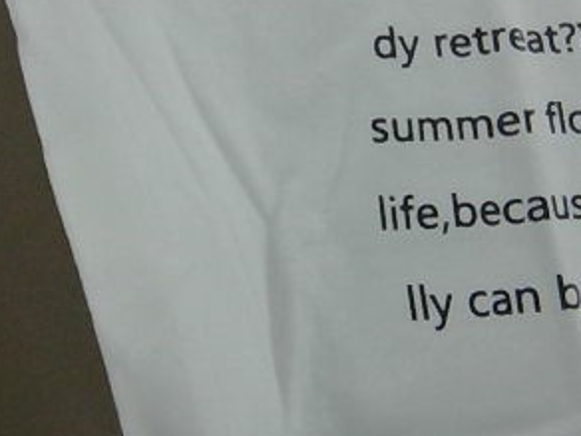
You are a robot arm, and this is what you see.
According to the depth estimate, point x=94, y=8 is 227 mm from the camera.
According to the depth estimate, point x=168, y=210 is 224 mm from the camera.
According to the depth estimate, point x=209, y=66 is 233 mm from the camera.
